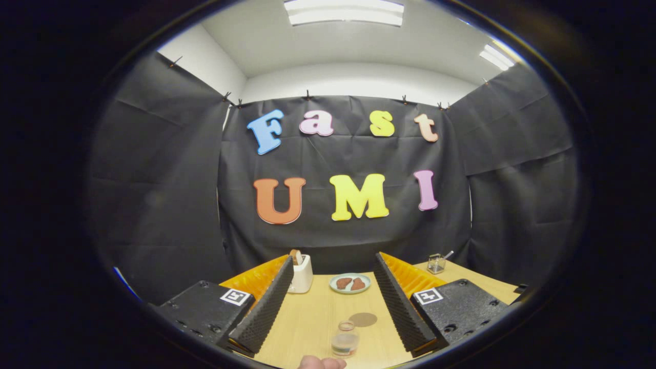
(1) how far between the point at column 344, row 94 and the point at column 382, row 69
I need it in m. Number only.
Solution: 1.121
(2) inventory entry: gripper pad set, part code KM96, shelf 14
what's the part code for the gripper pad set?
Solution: KM96
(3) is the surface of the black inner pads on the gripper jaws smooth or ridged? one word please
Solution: ridged
(4) Hey, which is nearer the camera, the pale green plate at column 349, row 289 or the point at column 446, row 152?
Solution: pale green plate at column 349, row 289
(5) Quick check: how far is the pale green plate at column 349, row 289 from the point at column 301, row 274, in m? Number only.
Solution: 0.242
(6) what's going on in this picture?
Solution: a gripper with two black and orange jaws reaches over a light wooden table holding a plate, a small clear container and a white holder, with colorful letters spelling "fast umi" on a black curtain behind.
(7) How far is the point at column 301, row 274 from me, looking through this camera, in m? Number only.
Solution: 0.620
